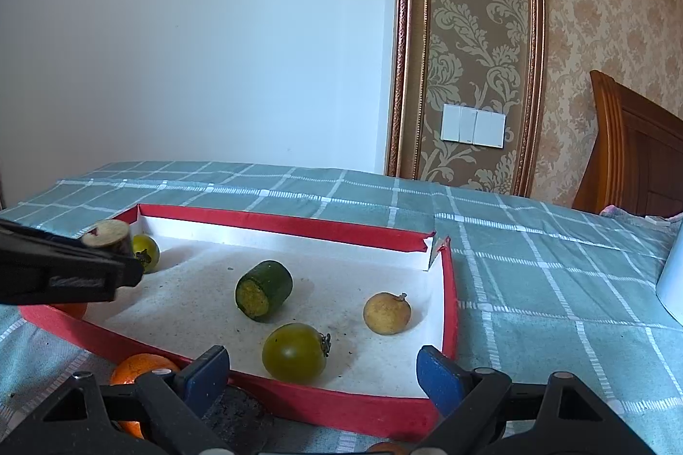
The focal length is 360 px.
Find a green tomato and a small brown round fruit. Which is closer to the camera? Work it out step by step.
Green tomato: pixel (296, 349), depth ≈ 18.1 cm
Small brown round fruit: pixel (387, 313), depth ≈ 22.3 cm
Compare the depths: 18.1 < 22.3
Closer to the camera: green tomato
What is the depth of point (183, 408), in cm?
7.2
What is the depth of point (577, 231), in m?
0.445
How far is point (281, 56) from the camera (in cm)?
75.3
